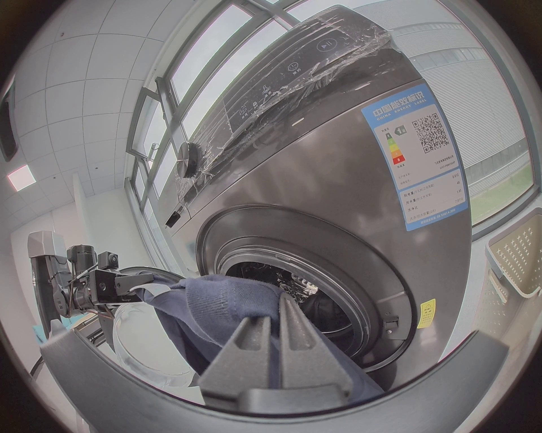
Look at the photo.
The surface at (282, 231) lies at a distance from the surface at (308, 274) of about 63 mm.
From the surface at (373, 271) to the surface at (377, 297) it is 44 mm.
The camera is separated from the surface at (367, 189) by 108 mm.
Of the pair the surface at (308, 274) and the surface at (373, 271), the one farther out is the surface at (308, 274).
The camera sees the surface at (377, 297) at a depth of 136 mm.
